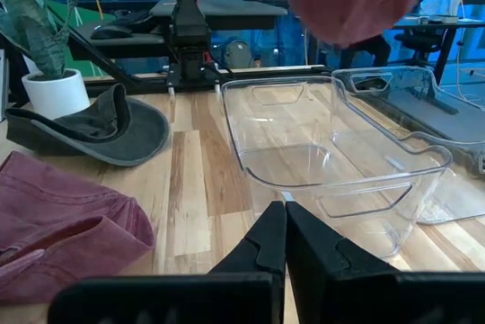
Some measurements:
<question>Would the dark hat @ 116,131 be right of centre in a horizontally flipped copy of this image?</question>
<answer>yes</answer>
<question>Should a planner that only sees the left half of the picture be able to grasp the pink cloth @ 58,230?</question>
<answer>yes</answer>
